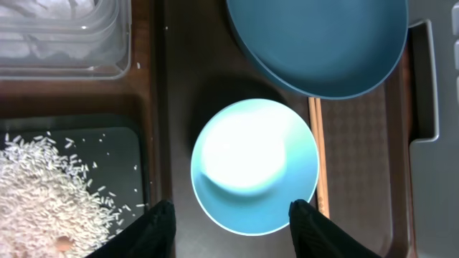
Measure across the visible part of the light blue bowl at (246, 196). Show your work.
True size ≈ 11.9 cm
Opposite edges: (209, 216), (298, 116)
Apparent size = sqrt((298 - 209)^2 + (216 - 116)^2) = 134 px
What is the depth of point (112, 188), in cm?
21.5
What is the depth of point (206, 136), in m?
0.211
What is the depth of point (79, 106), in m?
0.210
